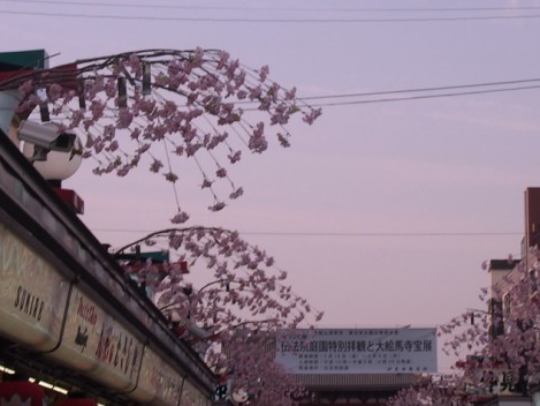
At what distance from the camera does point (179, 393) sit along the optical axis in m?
24.3

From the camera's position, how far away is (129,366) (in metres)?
17.4

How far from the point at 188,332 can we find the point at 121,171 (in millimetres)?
17565

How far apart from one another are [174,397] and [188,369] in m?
2.09

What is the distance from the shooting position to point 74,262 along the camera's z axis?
12697 mm

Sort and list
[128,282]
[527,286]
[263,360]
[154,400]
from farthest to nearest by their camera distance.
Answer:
[263,360]
[527,286]
[154,400]
[128,282]

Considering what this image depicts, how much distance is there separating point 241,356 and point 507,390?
29.2 ft

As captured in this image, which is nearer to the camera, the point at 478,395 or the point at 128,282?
the point at 128,282

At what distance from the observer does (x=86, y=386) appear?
1700 centimetres

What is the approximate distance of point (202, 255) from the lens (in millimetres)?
31998

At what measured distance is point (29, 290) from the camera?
11192mm

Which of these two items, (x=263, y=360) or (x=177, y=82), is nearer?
(x=177, y=82)

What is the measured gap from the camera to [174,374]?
76.6 feet

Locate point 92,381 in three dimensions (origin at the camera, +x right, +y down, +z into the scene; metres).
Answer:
(-1.94, 1.94, 15.96)

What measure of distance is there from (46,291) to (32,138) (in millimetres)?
6041

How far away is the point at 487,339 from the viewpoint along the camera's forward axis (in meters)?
45.2

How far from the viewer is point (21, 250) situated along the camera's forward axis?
1076 cm

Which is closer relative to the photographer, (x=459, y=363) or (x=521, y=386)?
(x=521, y=386)

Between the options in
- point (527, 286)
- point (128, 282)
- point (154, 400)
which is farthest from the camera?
point (527, 286)

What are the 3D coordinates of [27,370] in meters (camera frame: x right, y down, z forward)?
(-2.33, 1.60, 14.00)

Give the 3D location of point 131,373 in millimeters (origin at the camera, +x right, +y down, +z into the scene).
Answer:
(-1670, 2052, 17630)

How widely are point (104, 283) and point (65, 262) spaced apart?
2436mm

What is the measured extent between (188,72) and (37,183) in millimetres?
7563
